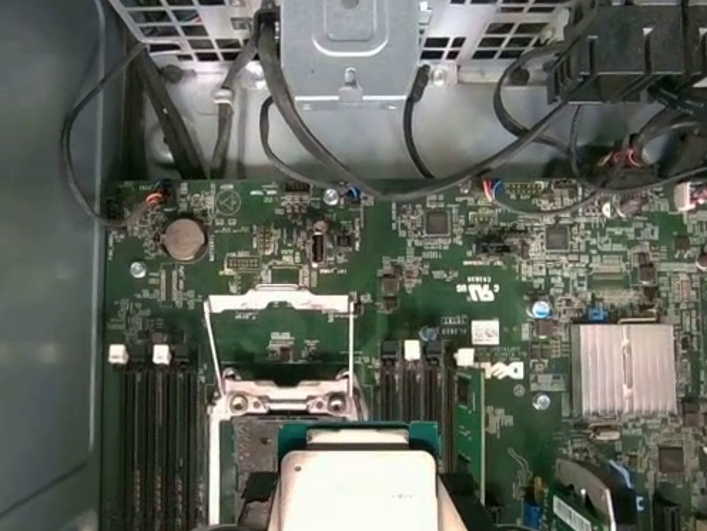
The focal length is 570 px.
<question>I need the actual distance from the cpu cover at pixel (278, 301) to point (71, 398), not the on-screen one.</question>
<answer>0.102 metres</answer>
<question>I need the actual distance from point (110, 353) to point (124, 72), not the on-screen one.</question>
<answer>0.147 metres</answer>
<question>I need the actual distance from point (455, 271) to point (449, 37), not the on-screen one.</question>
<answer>0.110 metres</answer>
